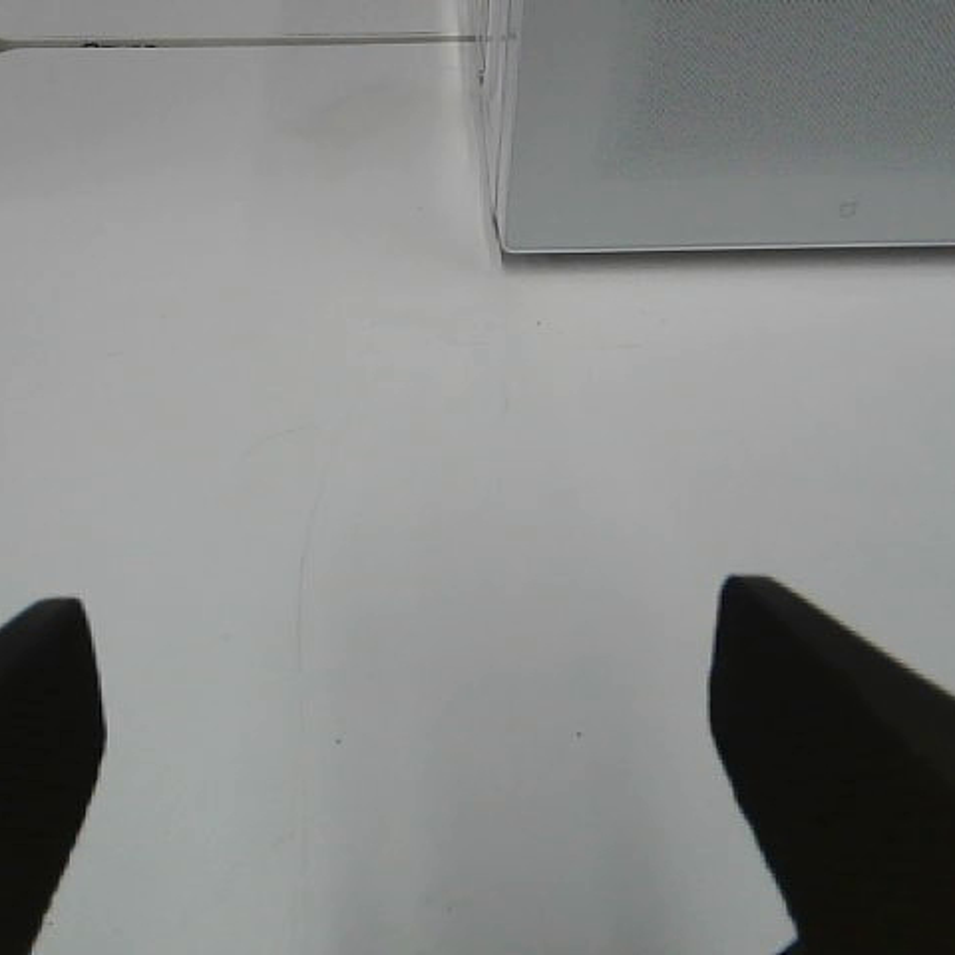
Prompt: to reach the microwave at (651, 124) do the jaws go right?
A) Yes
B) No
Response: A

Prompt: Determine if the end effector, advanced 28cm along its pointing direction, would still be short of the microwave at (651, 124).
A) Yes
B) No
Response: A

